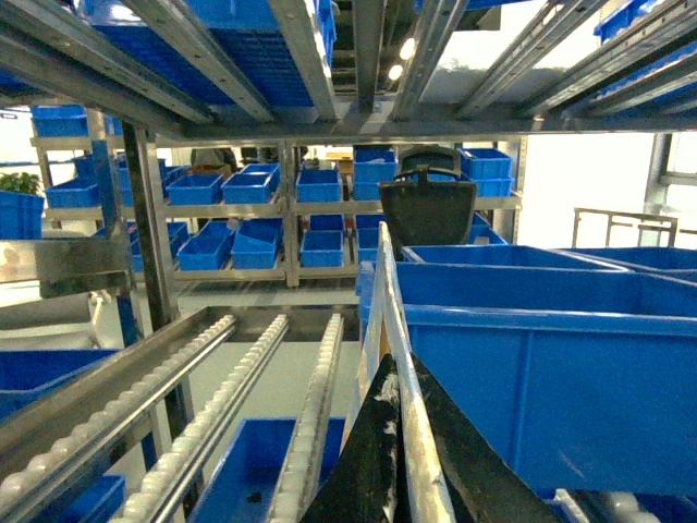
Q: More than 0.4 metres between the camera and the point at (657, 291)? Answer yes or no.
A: Yes
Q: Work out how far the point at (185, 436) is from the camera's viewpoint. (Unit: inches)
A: ~21.7 inches
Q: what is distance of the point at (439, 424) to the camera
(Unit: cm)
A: ~7.3 centimetres
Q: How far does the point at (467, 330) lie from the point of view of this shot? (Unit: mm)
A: ~385 millimetres
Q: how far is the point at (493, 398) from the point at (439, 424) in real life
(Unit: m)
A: ~0.352 metres
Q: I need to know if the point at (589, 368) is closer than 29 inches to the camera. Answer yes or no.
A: Yes
